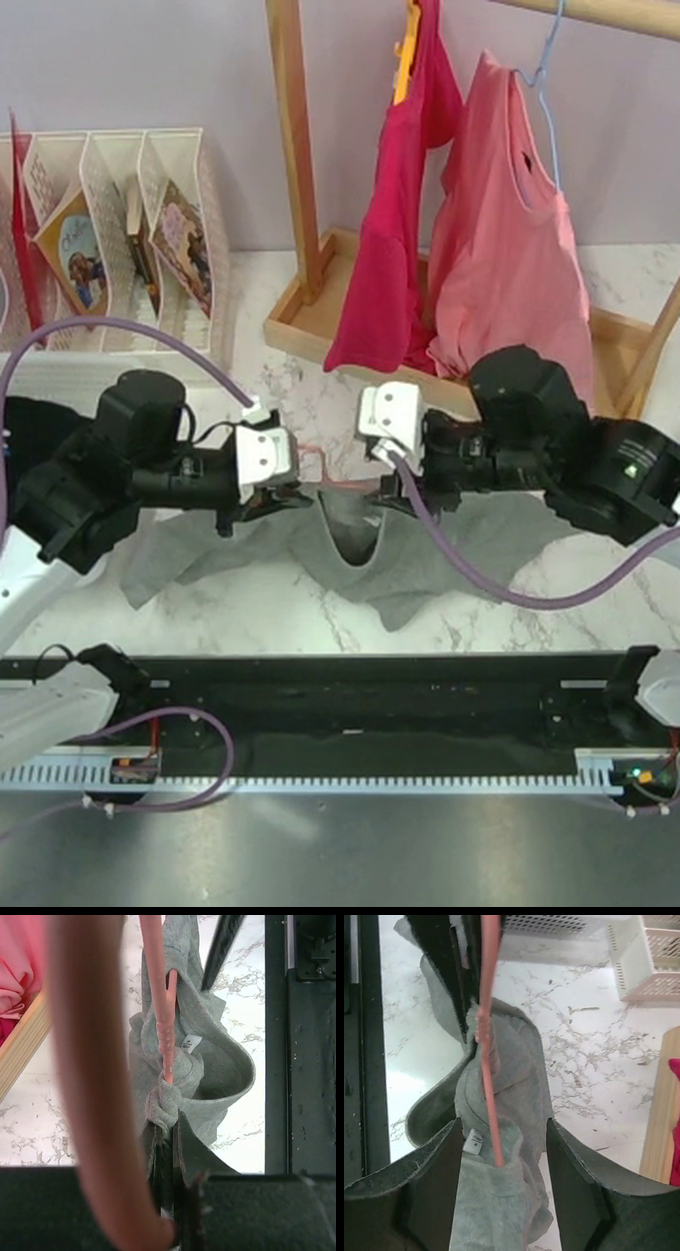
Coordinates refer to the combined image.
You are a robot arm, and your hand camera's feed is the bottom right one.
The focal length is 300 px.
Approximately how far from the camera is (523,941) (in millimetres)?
528

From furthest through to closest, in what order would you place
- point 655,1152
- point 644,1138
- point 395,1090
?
1. point 644,1138
2. point 655,1152
3. point 395,1090

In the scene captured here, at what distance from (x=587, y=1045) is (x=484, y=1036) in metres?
0.38

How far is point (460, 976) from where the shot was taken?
148 mm

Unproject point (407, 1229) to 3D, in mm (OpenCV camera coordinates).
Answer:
(-24, 33, 66)

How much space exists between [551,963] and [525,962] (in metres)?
0.05

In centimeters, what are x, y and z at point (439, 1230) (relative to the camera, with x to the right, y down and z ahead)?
(-2.4, 4.9, 9.6)

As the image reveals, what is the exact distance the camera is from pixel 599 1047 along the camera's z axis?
519 mm

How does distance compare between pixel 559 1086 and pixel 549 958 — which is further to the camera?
pixel 549 958

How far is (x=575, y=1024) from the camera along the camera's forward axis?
516 millimetres

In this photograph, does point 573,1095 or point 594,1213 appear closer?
point 594,1213

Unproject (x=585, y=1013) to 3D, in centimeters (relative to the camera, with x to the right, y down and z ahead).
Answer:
(13.0, -12.3, 52.7)

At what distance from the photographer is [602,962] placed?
0.56 metres

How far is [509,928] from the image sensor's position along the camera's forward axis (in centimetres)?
50.9

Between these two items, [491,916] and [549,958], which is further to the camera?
[549,958]

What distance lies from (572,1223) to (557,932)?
0.53 m

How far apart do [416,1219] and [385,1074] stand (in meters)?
0.39

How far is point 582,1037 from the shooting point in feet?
1.69

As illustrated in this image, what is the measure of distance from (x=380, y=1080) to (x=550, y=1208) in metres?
0.31

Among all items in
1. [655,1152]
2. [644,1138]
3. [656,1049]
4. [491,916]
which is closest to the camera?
[491,916]

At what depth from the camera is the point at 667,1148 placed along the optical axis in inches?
17.62

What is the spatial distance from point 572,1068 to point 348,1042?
1.133 ft

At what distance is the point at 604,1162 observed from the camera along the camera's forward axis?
0.09 metres
